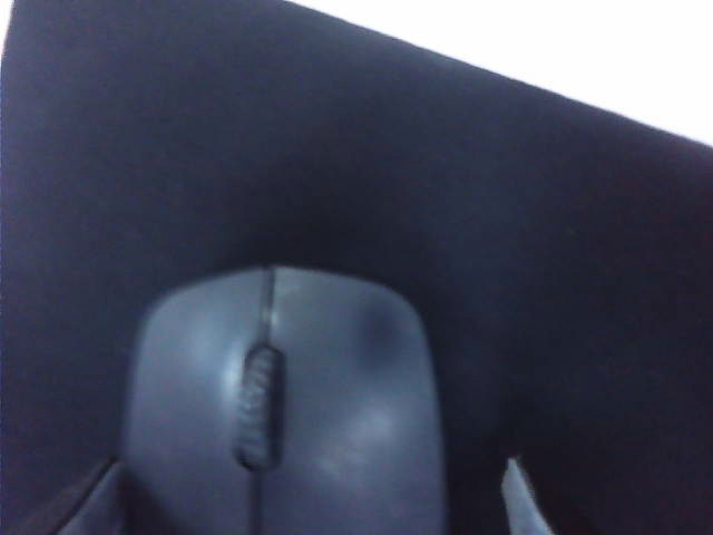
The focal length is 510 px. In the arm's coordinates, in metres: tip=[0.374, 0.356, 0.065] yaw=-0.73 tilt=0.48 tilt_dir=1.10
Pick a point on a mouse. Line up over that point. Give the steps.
Mouse: pixel (284, 401)
Where the gripper would land: (315, 463)
Gap right in the picture ≈ -0.005 m
Gap up in the picture ≈ 0.013 m
Picture right, in the arm's axes = (cos(yaw), sin(yaw)) = (cos(-0.73), sin(-0.73)) = (0.745, -0.667)
Picture up, in the arm's axes = (-sin(yaw), cos(yaw)) = (0.667, 0.745)
Move = gap right * picture right + gap up * picture up = -0.005 * (0.745, -0.667) + 0.013 * (0.667, 0.745) = (0.005, 0.013) m
New position = tip + move = (0.374, 0.356) + (0.005, 0.013) = (0.379, 0.369) m
Distance to move = sqrt(0.005^2 + 0.013^2) = 0.014 m
Lined up before the move (within 0.02 m)? 0.014 < 0.02, so yes
